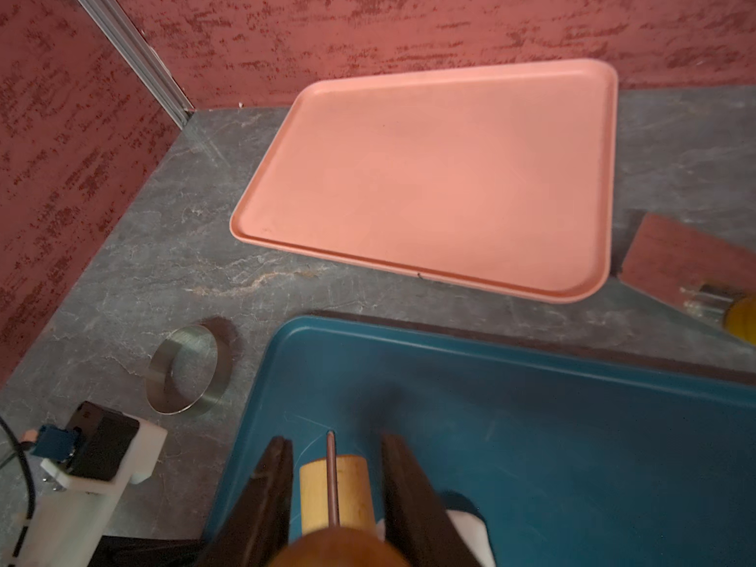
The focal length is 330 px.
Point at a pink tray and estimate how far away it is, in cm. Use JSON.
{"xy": [433, 174], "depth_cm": 35.4}
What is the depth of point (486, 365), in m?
0.250
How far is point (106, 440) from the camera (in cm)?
18.1
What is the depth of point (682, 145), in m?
0.284
